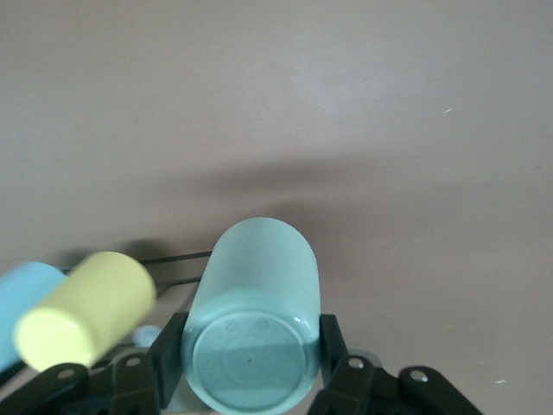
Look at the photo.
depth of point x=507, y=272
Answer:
361mm
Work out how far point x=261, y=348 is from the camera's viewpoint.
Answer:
128mm
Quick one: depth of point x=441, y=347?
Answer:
386mm
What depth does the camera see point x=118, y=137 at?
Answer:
355mm
